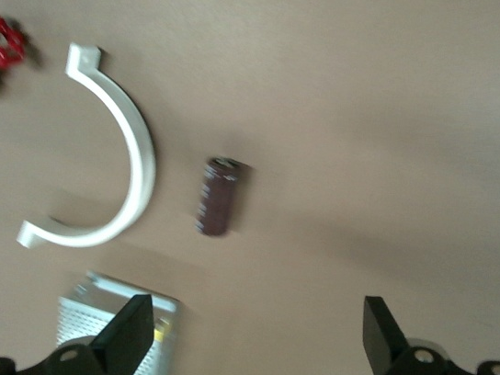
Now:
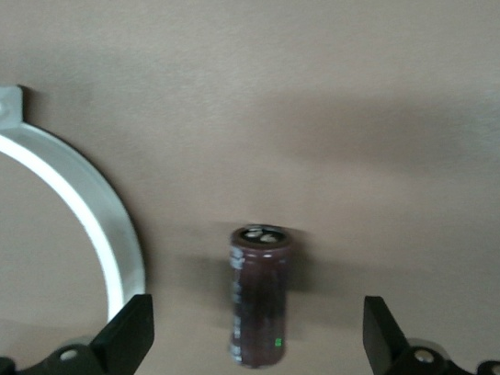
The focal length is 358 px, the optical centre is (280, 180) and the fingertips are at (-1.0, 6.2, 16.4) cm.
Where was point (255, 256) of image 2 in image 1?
[220, 174]
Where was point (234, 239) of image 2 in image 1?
[210, 161]
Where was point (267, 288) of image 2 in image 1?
[222, 192]
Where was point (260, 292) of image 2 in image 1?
[218, 194]
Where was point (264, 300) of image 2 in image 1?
[219, 198]
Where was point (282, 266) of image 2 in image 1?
[233, 182]
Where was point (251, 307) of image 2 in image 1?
[211, 201]
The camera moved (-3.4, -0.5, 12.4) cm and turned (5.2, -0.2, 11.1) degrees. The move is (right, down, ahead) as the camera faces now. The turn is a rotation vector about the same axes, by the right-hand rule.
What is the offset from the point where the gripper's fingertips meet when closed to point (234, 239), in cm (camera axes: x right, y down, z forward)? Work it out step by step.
In image 1: (210, 161)
Lens distortion: small
Corrected for the turn = (210, 161) rotated by (-5.2, 0.2, -11.1) degrees = (212, 207)
Disparity in y = 207 − 239 = -32 px
Pixels from centre = 207 − 180 = 27 px
Depth = (focal length × move down − pixels from centre × move ahead) ÷ disparity = (358 × (-0.5) − 27 × 12.4) ÷ (-32) = (-179 − 334.8) ÷ (-32) = -513.8 ÷ (-32) = 16.1 cm
Right of the camera = (x − centre x) × depth ÷ focal length = (234 − 280) × 16.1 ÷ 358 = -2.1 cm
Down from the camera = (y − centre y) × depth ÷ focal length = (239 − 180) × 16.1 ÷ 358 = 2.7 cm
From the fingertips = (right, down, depth) − fingertips = (-2.1, 2.7, 16.1) − (-1.0, 6.2, 16.4) = (-1.1, -3.5, -0.3) cm
Between the fingers? no
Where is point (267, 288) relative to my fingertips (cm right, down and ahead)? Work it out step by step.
In image 1: (222, 192)
Lens distortion: small
Corrected for the turn = (222, 192) rotated by (-5.2, 0.2, -11.1) degrees = (229, 235)
Disparity in y = 235 − 288 = -53 px
Pixels from centre = 235 − 180 = 55 px
Depth = (focal length × move down − pixels from centre × move ahead) ÷ disparity = (358 × (-0.5) − 55 × 12.4) ÷ (-53) = (-179 − 682) ÷ (-53) = -861 ÷ (-53) = 16.2 cm
Right of the camera = (x − centre x) × depth ÷ focal length = (267 − 280) × 16.2 ÷ 358 = -0.6 cm
Down from the camera = (y − centre y) × depth ÷ focal length = (288 − 180) × 16.2 ÷ 358 = 4.9 cm
From the fingertips = (right, down, depth) − fingertips = (-0.6, 4.9, 16.2) − (-1.0, 6.2, 16.4) = (0.4, -1.3, -0.2) cm
Between the fingers? maybe
